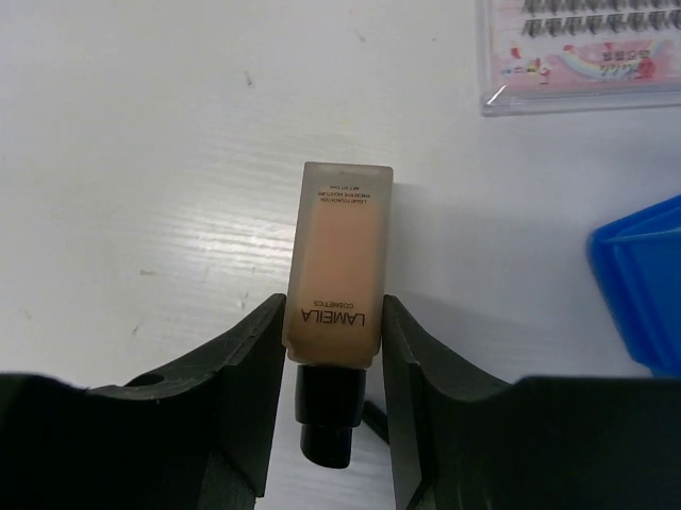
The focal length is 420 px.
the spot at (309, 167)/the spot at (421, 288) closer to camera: The spot at (309, 167).
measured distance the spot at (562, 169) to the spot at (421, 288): 0.076 m.
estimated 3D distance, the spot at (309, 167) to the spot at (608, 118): 0.125 m.
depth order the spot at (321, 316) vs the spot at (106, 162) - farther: The spot at (106, 162).
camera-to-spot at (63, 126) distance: 0.189 m.
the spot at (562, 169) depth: 0.170 m.
